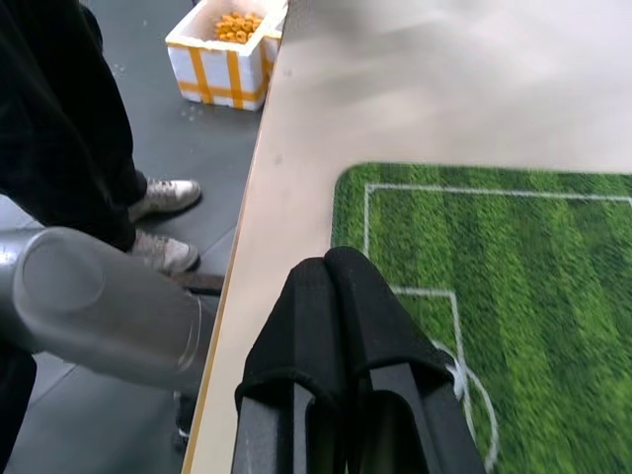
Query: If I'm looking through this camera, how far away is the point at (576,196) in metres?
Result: 0.151 m
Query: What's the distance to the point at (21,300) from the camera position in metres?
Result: 0.273 m
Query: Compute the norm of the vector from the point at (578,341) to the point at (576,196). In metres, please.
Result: 0.062 m
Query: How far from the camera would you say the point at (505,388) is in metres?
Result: 0.112 m
